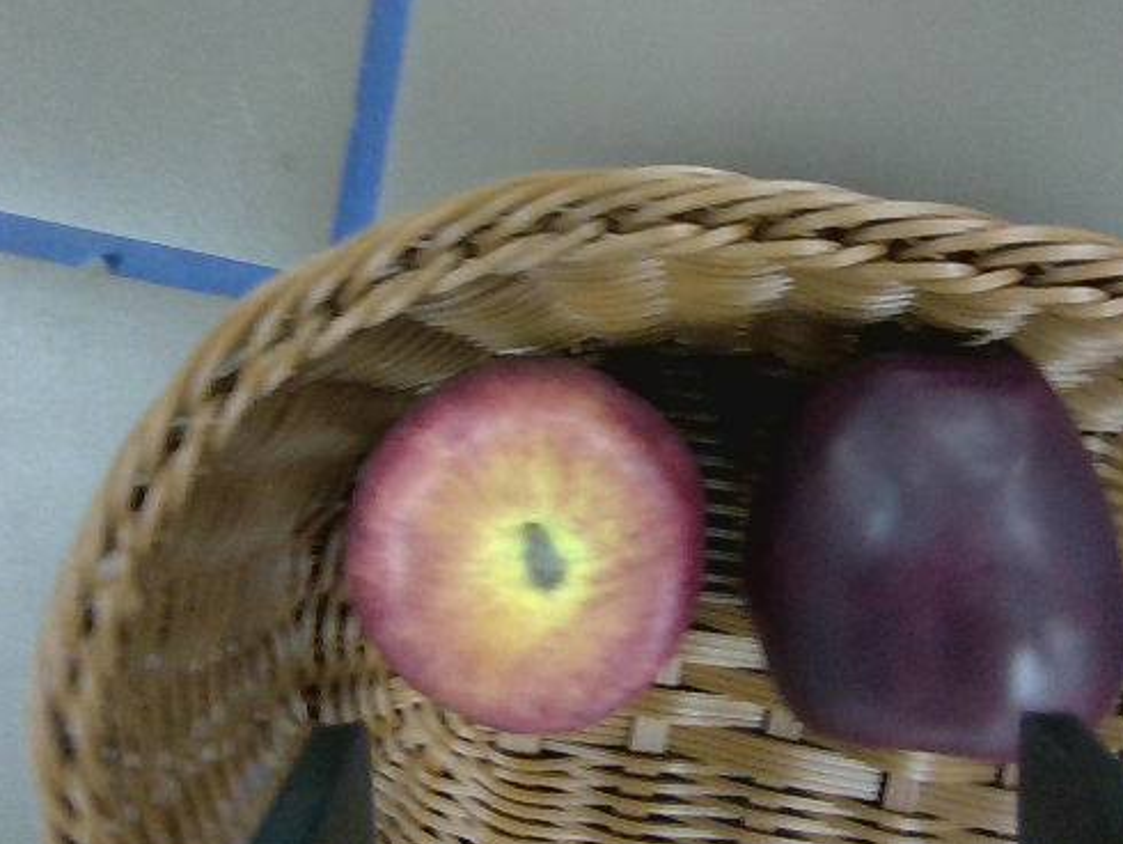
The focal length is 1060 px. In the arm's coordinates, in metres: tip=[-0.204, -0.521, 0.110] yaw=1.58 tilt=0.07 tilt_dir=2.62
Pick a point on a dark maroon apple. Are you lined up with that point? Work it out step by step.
Dark maroon apple: at (938, 579)
Where the gripper would land: (666, 656)
Offset right in the picture ~ 0.049 m
Offset up in the picture ~ 0.017 m
Picture right, in the arm's axes = (cos(yaw), sin(yaw)) = (cos(1.58), sin(1.58)) = (-0.009, 1.000)
Picture up, in the arm's axes = (-sin(yaw), cos(yaw)) = (-1.000, -0.009)
Move = offset right * picture right + offset up * picture up = 0.049 * (-0.009, 1.000) + 0.017 * (-1.000, -0.009) = (-0.017, 0.049) m
Target = tip + move = (-0.204, -0.521) + (-0.017, 0.049) = (-0.221, -0.472) m
Length of the move = sqrt((-0.017)**2 + 0.049**2) = 0.052 m
Lined up (within 0.02 m)? 0.052 >= 0.02, so no
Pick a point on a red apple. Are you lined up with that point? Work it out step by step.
Red apple: at (530, 508)
Where the gripper would land: (666, 656)
Offset right in the picture ~ -0.025 m
Offset up in the picture ~ 0.030 m
Picture right, in the arm's axes = (cos(yaw), sin(yaw)) = (cos(1.58), sin(1.58)) = (-0.009, 1.000)
Picture up, in the arm's axes = (-sin(yaw), cos(yaw)) = (-1.000, -0.009)
Move = offset right * picture right + offset up * picture up = -0.025 * (-0.009, 1.000) + 0.030 * (-1.000, -0.009) = (-0.030, -0.025) m
Target = tip + move = (-0.204, -0.521) + (-0.030, -0.025) = (-0.234, -0.546) m
Length of the move = sqrt((-0.030)**2 + (-0.025)**2) = 0.039 m
Lined up (within 0.02 m)? 0.039 >= 0.02, so no
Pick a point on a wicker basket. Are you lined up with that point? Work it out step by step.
Wicker basket: at (200, 641)
Where the gripper would land: (666, 656)
Offset right in the picture ~ -0.098 m
Offset up in the picture ~ -0.002 m
Picture right, in the arm's axes = (cos(yaw), sin(yaw)) = (cos(1.58), sin(1.58)) = (-0.009, 1.000)
Picture up, in the arm's axes = (-sin(yaw), cos(yaw)) = (-1.000, -0.009)
Move = offset right * picture right + offset up * picture up = -0.098 * (-0.009, 1.000) + (-0.002) * (-1.000, -0.009) = (0.003, -0.098) m
Target = tip + move = (-0.204, -0.521) + (0.003, -0.098) = (-0.201, -0.619) m
Length of the move = sqrt(0.003**2 + (-0.098)**2) = 0.098 m
Lined up (within 0.02 m)? 0.098 >= 0.02, so no
